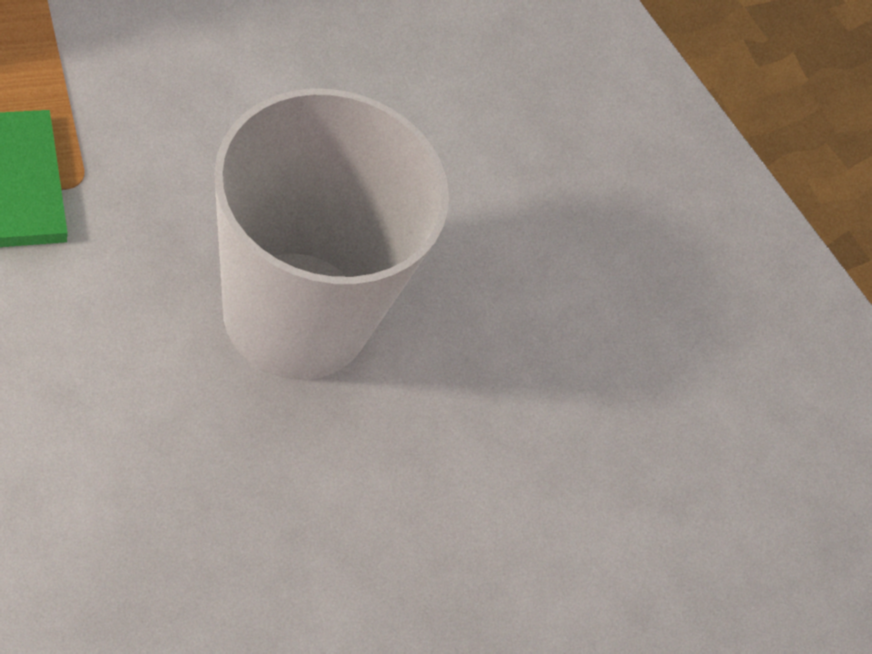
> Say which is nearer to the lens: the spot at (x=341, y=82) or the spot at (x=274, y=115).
the spot at (x=274, y=115)
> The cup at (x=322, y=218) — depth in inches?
28.7 in
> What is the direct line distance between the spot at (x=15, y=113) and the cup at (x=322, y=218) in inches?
5.6 in
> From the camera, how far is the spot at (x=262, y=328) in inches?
26.9 in
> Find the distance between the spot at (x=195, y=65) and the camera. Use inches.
31.2 in
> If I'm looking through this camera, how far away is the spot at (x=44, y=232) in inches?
28.4 in
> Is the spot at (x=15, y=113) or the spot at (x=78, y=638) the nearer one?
the spot at (x=78, y=638)
